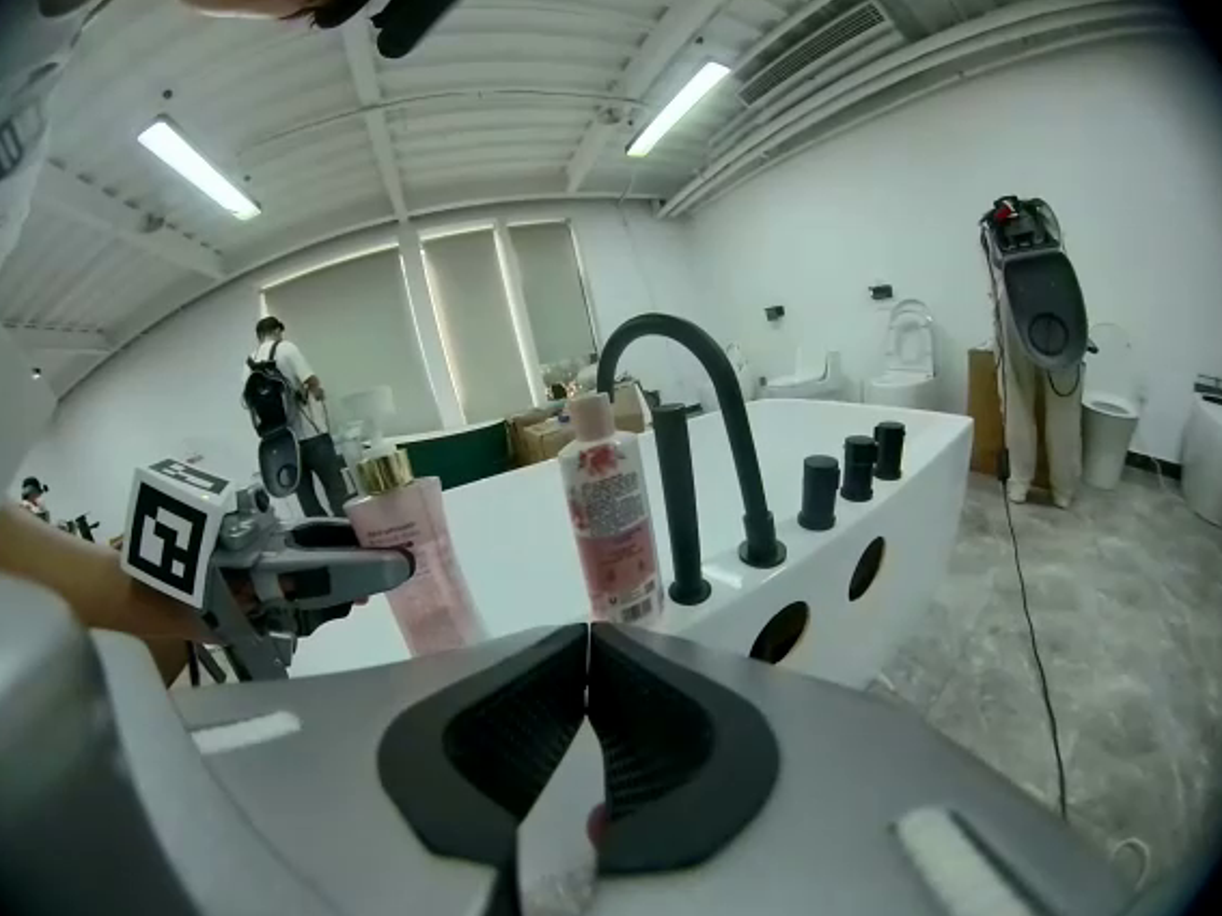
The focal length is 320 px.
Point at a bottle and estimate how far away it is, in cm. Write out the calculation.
Location: (604, 477)
Endpoints: (569, 518), (647, 504)
Size in the image = sqrt((647 - 569)^2 + (518 - 504)^2) = 79 px
True size: about 6.1 cm
Depth = focal length * true size / size in the image = 320 * 6.1 / 79 = 24.7 cm
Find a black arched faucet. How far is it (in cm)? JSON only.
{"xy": [761, 550], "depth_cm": 31.4}
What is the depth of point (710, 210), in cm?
295.5
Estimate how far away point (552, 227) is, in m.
3.00
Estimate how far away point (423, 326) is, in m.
2.81
